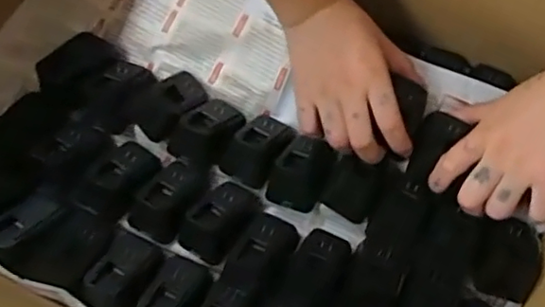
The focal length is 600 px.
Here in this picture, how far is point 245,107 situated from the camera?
0.552m

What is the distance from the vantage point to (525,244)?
46.0 cm

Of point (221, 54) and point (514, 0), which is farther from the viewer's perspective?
point (221, 54)

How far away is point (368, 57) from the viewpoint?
0.458 meters

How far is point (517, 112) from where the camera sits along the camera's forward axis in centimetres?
44.1

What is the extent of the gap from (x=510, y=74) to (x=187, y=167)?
31.2 cm

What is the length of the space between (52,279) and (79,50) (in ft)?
0.630

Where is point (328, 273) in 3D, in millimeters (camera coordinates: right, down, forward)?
(45, 94, 475)

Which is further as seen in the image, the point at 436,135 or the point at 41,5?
the point at 41,5

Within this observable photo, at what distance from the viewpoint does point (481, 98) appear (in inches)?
20.38

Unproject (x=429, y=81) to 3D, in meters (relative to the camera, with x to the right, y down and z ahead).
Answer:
(0.141, -0.065, 0.529)

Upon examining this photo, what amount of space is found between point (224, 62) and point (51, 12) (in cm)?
17.2

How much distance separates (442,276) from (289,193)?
0.462 feet

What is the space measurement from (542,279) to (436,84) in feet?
0.615

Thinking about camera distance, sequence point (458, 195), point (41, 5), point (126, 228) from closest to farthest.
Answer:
point (458, 195)
point (126, 228)
point (41, 5)

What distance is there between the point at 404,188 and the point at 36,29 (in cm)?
36.5

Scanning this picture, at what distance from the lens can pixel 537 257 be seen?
1.498 feet

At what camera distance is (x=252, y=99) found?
548 mm

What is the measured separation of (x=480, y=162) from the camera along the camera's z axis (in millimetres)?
449

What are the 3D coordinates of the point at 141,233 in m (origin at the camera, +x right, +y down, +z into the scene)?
(-0.108, 0.067, 0.517)

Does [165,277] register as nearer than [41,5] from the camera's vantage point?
Yes

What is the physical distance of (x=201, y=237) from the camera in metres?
0.489

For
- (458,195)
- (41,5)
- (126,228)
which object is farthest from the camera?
(41,5)
